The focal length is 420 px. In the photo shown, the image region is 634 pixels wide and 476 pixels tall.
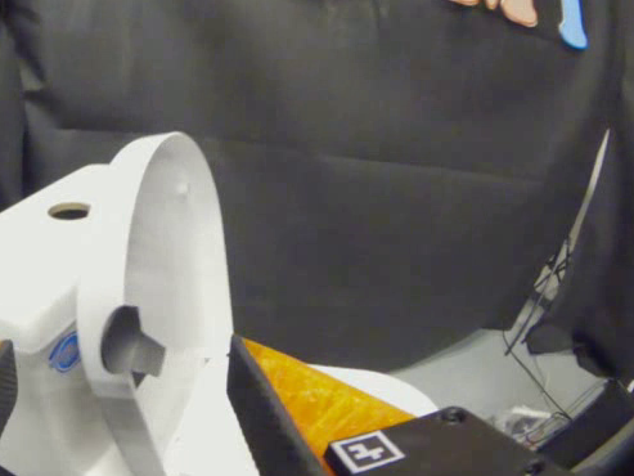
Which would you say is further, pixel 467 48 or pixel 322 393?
pixel 467 48

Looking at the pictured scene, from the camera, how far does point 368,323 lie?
3.194ft

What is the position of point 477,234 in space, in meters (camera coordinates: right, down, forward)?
(0.387, 0.003, 0.946)

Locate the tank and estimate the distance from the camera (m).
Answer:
[0, 275], 0.225 m

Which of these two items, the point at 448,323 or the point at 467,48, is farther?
the point at 448,323

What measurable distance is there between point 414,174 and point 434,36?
29.4 cm

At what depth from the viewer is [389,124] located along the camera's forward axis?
73.6 cm

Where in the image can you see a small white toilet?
[122, 430]

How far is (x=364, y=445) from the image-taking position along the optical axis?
0.088 metres

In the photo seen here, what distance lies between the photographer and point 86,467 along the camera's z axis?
33.8cm

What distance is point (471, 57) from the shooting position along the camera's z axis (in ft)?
2.389

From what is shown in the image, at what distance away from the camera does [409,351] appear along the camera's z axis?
3.596 feet

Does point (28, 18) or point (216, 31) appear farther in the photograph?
point (216, 31)

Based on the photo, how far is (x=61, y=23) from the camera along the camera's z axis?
0.460m

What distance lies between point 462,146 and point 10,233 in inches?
31.35

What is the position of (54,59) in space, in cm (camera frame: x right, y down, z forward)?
(-36.5, -30.5, 47.7)

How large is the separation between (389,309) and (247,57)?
26.86 inches

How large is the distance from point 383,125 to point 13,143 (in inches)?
24.09

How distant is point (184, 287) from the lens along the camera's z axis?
1.667 feet
